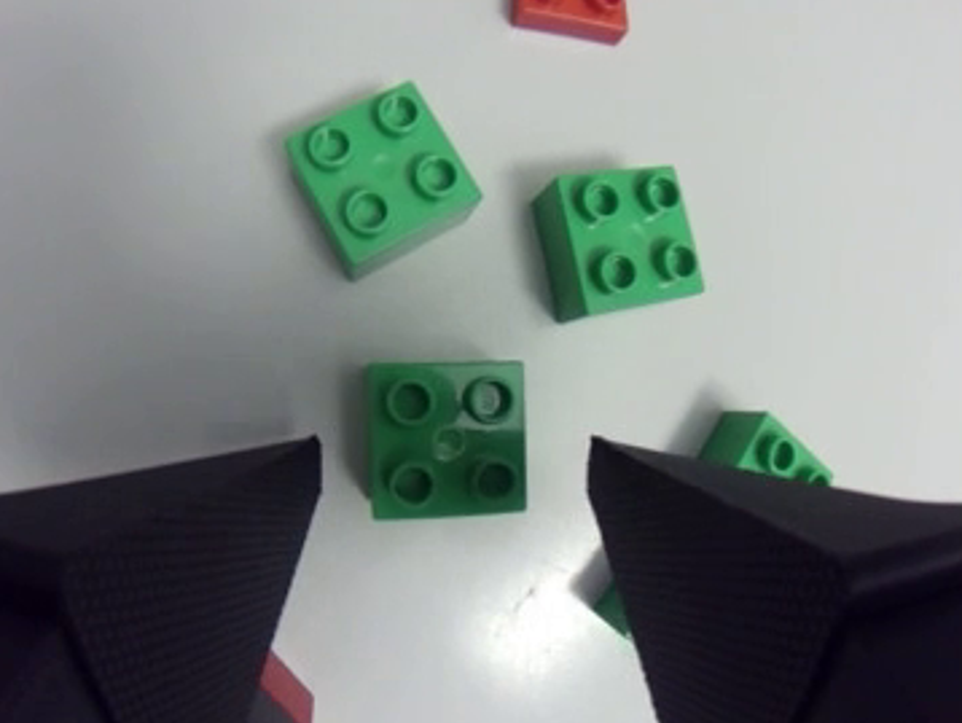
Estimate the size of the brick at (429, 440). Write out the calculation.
Physical span ≈ 3.1 cm
Opposite edges: (369, 440), (525, 440)
Span in the image = 525 − 369 = 156 px
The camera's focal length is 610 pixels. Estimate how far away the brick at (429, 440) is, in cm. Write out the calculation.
Distance = focal length × physical span / span in the image = 610 × 3.1 / 156 = 12.1 cm
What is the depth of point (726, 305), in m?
0.16
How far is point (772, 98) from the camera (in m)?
0.17
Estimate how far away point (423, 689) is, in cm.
12.6
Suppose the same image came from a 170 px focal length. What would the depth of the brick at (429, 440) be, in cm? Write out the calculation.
Distance = focal length × physical span / span in the image = 170 × 3.1 / 156 = 3.4 cm
